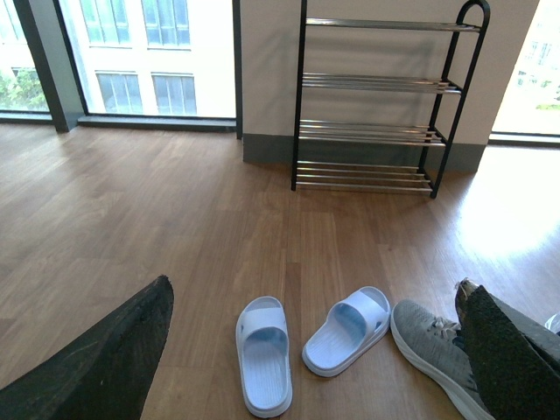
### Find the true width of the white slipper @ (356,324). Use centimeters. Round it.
10cm

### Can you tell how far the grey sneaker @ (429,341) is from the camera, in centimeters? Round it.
64cm

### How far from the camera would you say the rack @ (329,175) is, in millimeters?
1296mm

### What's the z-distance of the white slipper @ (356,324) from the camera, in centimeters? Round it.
68cm

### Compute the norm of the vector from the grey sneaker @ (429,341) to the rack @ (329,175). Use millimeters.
761mm

